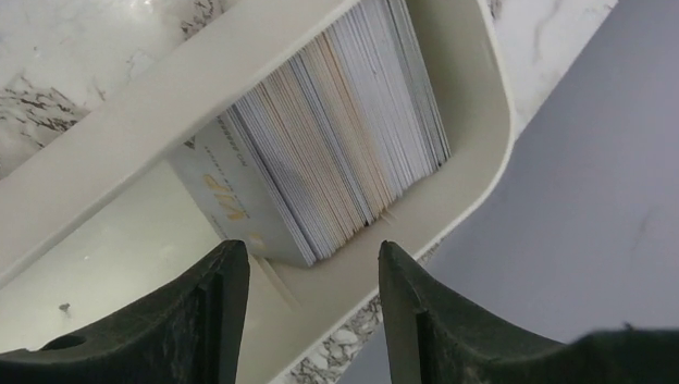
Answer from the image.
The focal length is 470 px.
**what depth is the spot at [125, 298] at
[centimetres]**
Around 21.7 centimetres

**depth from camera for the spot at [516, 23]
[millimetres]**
Around 272 millimetres

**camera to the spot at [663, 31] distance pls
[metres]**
Around 0.321 metres

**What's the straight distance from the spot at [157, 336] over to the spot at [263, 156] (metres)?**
Around 0.098 metres

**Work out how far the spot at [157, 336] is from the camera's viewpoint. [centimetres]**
Around 7.4 centimetres

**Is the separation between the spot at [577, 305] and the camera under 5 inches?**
No

